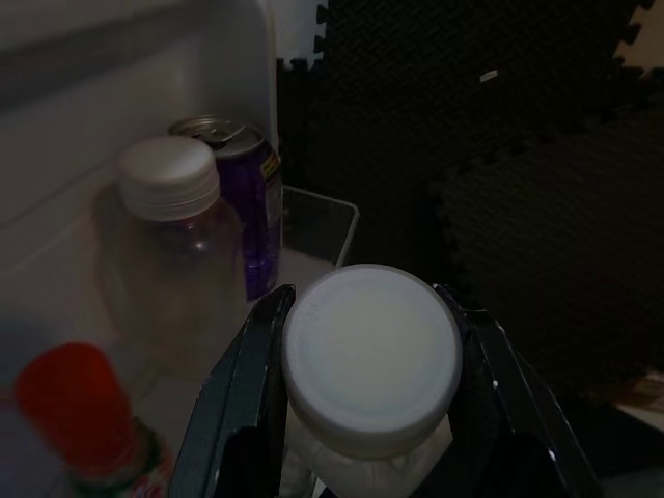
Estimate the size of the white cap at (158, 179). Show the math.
Actual span ≈ 4.5 cm
Opposite edges: (121, 186), (215, 169)
Span in pixels = √((215 − 121)² + (186 − 169)²) = 96 px
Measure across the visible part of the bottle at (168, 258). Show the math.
Actual span ≈ 7.4 cm
Opposite edges: (105, 263), (240, 254)
Span in pixels = √((240 − 105)² + (263 − 254)²) = 135 px
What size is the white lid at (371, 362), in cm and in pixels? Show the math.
Actual span ≈ 4.2 cm
Opposite edges: (371, 265), (371, 458)
Span in pixels = 458 − 265 = 193 px
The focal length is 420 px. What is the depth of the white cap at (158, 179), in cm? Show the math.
Distance = focal length × actual span / span in pixels = 420 × 4.5 / 96 = 19.7 cm
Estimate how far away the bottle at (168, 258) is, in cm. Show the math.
Distance = focal length × actual span / span in pixels = 420 × 7.4 / 135 = 23.0 cm
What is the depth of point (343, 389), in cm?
7.5
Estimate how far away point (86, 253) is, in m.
0.22
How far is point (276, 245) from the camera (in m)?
0.31
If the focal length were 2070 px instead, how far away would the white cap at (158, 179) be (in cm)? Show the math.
Distance = focal length × actual span / span in pixels = 2070 × 4.5 / 96 = 97.0 cm
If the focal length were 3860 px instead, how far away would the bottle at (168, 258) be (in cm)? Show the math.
Distance = focal length × actual span / span in pixels = 3860 × 7.4 / 135 = 211.6 cm
